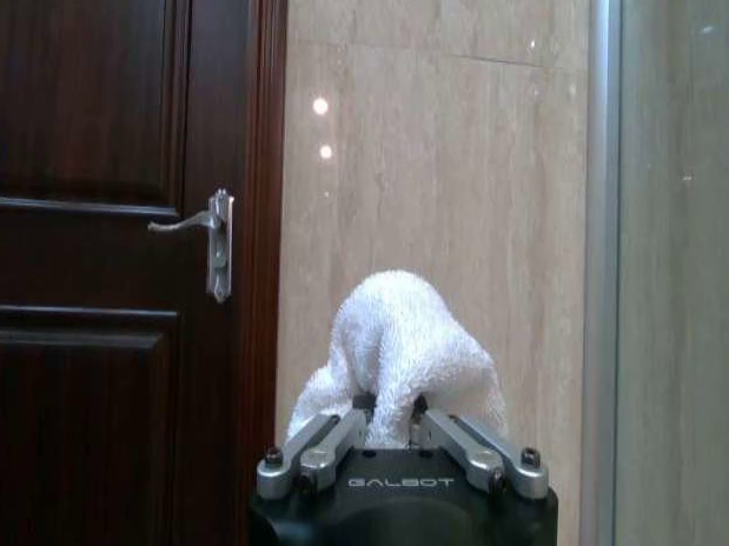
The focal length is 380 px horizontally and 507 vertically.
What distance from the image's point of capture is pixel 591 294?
0.619 meters

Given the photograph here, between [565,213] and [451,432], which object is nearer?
[451,432]

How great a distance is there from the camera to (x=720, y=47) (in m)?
0.620

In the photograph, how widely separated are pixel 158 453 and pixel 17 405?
242 millimetres

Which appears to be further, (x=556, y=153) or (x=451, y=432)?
(x=556, y=153)

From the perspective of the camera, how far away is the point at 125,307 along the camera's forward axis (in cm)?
66.6

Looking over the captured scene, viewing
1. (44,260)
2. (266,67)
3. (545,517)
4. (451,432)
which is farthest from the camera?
(44,260)

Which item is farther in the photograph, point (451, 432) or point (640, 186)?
point (640, 186)

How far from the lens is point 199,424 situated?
2.207 ft

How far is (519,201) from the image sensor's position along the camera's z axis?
2.051 feet

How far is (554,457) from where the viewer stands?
0.623m

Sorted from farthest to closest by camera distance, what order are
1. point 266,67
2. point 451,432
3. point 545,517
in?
point 266,67, point 451,432, point 545,517

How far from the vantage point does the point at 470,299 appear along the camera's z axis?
2.019 feet

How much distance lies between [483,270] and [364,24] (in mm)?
354

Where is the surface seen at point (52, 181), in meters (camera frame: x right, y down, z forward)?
(-0.541, -0.119, 0.660)

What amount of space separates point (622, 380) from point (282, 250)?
0.565 meters

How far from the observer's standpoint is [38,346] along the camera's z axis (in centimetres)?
65.4

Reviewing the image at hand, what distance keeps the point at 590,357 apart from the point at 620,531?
0.219 meters

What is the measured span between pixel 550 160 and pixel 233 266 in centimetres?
55.9

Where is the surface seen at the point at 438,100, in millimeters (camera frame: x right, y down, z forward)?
(121, -211, 618)

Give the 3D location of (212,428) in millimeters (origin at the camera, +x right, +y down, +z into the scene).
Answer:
(-270, 208, 674)

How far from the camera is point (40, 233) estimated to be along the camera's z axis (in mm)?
657

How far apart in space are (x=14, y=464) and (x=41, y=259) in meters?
0.267
